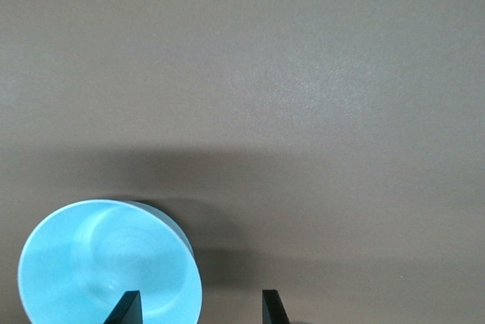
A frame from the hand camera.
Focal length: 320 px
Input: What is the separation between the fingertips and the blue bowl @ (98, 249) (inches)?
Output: It measures 4.3 inches.
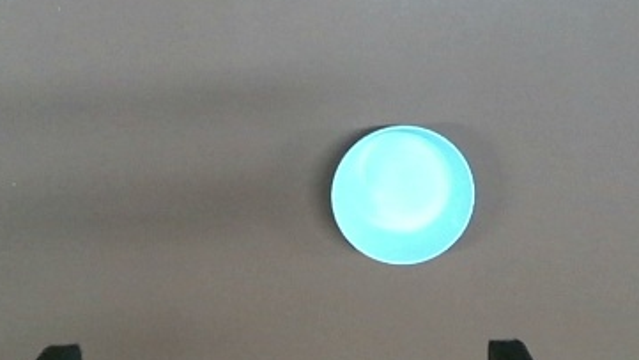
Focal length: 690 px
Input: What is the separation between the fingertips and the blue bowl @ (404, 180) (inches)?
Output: It measures 17.4 inches.
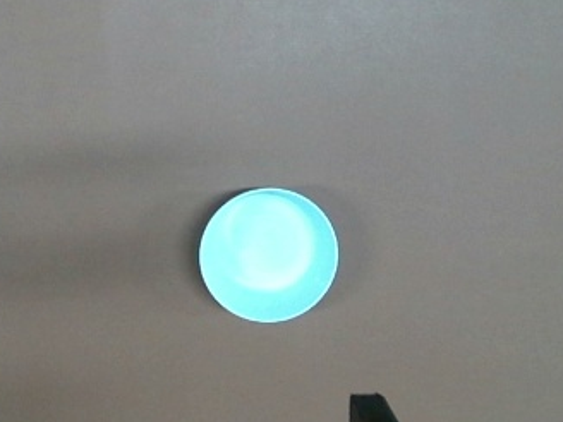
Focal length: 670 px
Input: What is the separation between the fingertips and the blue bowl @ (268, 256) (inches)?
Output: It measures 17.6 inches.
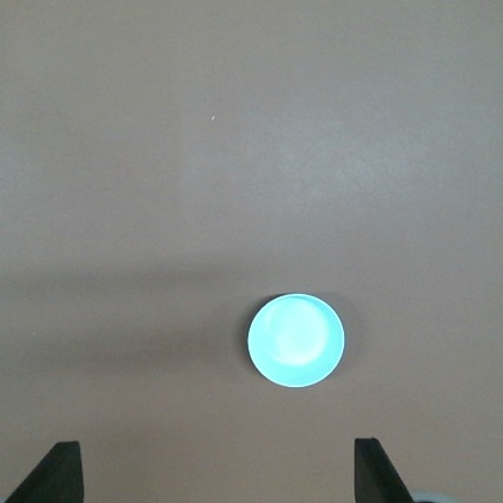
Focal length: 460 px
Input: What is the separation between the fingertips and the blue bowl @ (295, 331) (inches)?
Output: It measures 17.5 inches.
